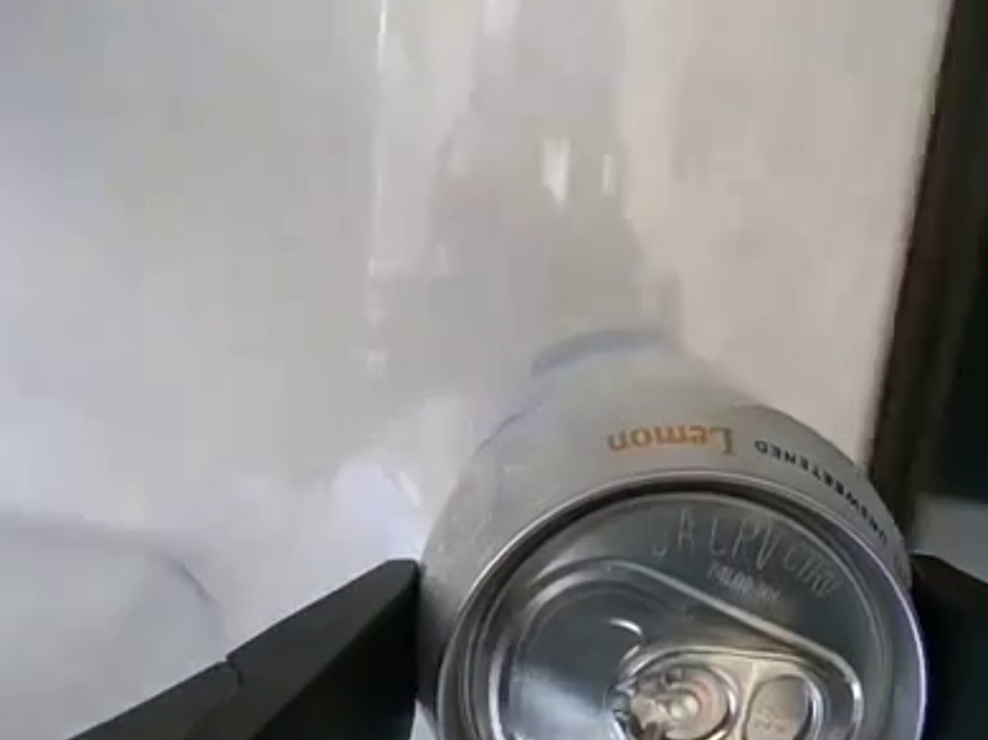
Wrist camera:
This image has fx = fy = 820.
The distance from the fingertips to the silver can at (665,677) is 22 mm.
